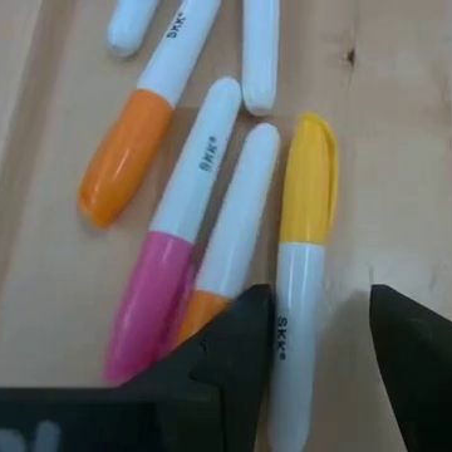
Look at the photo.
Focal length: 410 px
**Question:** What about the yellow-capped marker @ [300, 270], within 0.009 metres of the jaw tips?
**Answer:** no

